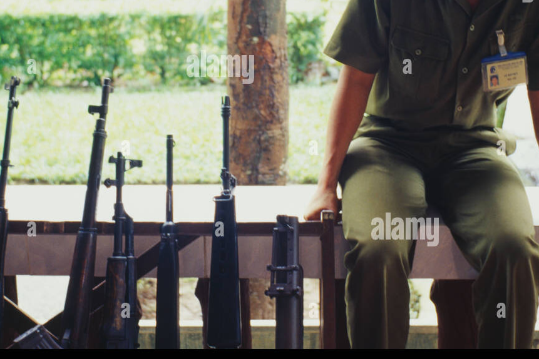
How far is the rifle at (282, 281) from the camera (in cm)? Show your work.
Edges: (284, 214), (284, 349)
Real size ≈ 38.5 cm
Apparent size = 349 − 214 = 135 px
Focal length ≈ 660 px
Distance = focal length × real size ÷ apparent size = 660 × 38.5 ÷ 135 = 188.2 cm
